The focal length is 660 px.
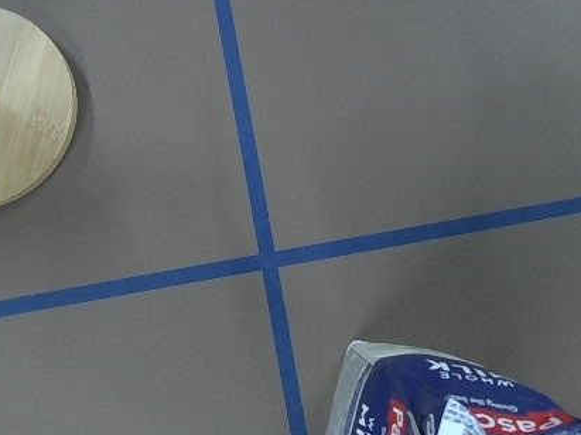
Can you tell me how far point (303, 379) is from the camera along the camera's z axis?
0.395 metres

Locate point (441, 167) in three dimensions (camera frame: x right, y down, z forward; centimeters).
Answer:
(9.5, -3.2, 41.3)

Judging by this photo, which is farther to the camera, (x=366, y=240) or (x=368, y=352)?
(x=366, y=240)

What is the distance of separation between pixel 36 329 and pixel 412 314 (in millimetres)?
228

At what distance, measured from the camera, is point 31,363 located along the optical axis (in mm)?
395

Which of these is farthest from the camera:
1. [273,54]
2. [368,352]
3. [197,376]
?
[273,54]

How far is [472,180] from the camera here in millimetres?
412

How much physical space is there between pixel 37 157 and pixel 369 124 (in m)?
0.205

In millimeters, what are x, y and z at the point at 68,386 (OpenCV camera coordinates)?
(-133, 101, 393)

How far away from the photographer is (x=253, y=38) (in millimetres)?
424

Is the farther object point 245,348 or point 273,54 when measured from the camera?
point 273,54

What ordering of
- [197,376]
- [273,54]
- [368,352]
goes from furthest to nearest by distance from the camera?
[273,54], [197,376], [368,352]

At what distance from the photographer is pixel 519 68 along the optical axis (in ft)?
1.386

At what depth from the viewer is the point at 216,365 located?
0.395 metres

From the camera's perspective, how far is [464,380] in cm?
25.7

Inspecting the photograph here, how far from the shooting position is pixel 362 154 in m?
0.414

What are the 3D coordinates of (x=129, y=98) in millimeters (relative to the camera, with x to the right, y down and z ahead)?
(-101, -75, 418)

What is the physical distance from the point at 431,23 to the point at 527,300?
0.186 metres

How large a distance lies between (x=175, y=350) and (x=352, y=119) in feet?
0.592

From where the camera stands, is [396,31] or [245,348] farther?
[396,31]

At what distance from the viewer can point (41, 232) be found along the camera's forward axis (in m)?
0.406

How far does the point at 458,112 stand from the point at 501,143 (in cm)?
3.3

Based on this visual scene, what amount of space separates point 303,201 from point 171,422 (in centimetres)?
15.6
